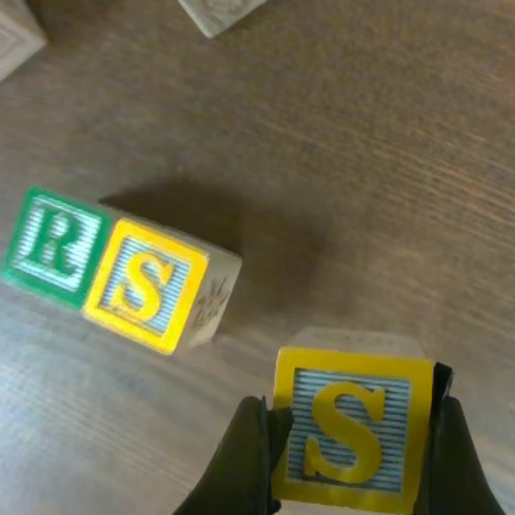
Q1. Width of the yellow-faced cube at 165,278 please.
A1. 4.0 centimeters

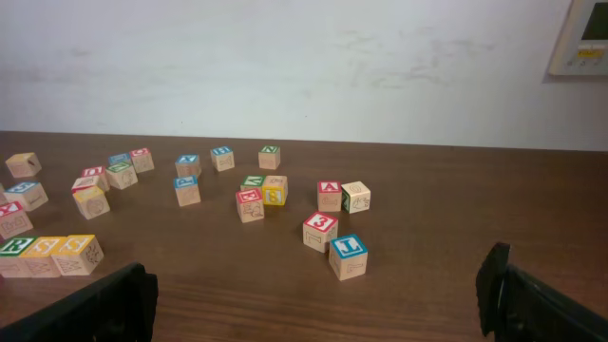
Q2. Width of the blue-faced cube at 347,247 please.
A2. 4.0 centimeters

